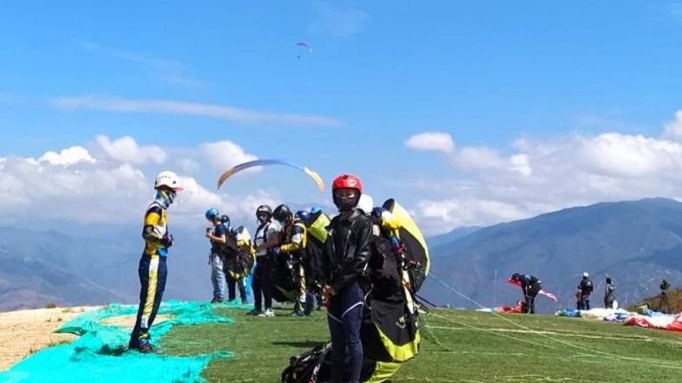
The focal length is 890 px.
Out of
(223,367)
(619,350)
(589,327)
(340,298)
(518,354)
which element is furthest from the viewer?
(589,327)

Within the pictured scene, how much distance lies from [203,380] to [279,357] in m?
2.28

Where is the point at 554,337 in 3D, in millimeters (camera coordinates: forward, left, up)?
(16839, -4056, -2774)

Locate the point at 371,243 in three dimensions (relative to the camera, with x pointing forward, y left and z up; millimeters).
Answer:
(8786, -306, -520)

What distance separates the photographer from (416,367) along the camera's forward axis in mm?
10991

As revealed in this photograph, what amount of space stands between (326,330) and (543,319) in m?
8.51

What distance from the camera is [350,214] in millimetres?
8713

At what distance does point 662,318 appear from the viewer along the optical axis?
22.7m

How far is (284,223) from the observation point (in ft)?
57.0

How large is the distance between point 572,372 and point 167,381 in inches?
200

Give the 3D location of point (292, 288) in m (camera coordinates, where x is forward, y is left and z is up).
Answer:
(17.49, 0.94, -1.91)

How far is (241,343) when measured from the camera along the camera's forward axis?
13.6 meters

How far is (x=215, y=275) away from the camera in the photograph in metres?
22.6

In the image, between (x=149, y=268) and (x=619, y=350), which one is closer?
(x=149, y=268)

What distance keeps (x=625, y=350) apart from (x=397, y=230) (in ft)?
25.1

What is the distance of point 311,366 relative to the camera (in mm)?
9494

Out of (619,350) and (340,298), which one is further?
(619,350)

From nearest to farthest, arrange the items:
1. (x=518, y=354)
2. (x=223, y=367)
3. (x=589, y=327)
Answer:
1. (x=223, y=367)
2. (x=518, y=354)
3. (x=589, y=327)

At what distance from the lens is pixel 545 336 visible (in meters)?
16.8

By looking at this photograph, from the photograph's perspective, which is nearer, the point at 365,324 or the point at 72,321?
the point at 365,324

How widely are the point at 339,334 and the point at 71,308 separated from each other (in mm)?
15032

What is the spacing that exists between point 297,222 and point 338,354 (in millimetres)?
8269

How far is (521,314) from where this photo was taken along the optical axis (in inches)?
990
